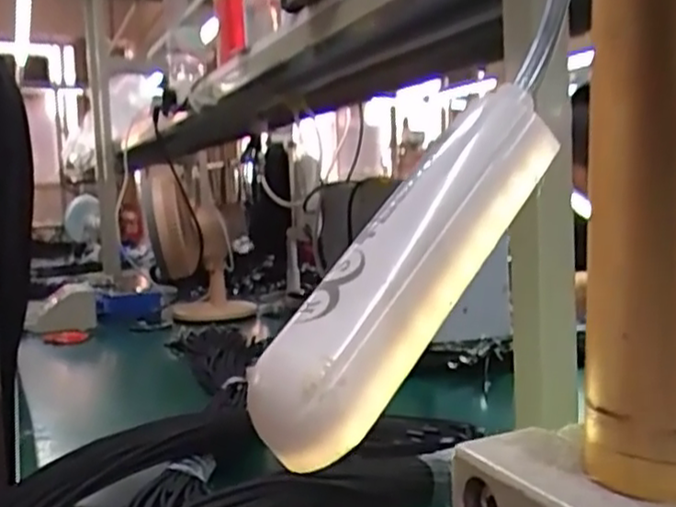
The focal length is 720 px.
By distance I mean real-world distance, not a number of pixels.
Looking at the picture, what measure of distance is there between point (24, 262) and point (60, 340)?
1.316 feet

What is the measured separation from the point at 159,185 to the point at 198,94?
0.232 m

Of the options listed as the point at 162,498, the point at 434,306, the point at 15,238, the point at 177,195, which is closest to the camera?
the point at 434,306

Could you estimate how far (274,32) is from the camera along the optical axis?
3.329ft

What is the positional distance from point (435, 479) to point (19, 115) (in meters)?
0.840

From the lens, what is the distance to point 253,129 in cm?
154.7

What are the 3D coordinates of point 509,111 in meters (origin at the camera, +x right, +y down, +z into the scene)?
(0.035, -0.029, 0.147)

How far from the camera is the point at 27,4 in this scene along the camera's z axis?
2508mm

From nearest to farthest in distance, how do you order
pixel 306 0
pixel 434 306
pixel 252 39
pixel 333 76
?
pixel 434 306
pixel 306 0
pixel 252 39
pixel 333 76

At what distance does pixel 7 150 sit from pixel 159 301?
25.41 inches

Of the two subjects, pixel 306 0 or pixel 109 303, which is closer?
pixel 306 0

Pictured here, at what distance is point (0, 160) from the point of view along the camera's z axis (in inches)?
38.57

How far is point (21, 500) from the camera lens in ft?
2.020

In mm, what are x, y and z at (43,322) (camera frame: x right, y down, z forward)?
(-612, 144, 1497)

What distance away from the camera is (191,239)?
4.900 feet

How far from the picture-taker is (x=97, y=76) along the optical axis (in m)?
2.541

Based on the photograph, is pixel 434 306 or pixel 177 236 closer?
pixel 434 306

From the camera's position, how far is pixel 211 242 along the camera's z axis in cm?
157.7

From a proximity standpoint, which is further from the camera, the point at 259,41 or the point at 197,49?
the point at 197,49

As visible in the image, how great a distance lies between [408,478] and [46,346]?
1079 mm

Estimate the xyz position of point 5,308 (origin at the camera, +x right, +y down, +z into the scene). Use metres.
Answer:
(-0.466, 0.077, 1.010)

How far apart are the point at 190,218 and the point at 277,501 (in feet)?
3.574

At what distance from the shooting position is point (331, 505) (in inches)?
17.67
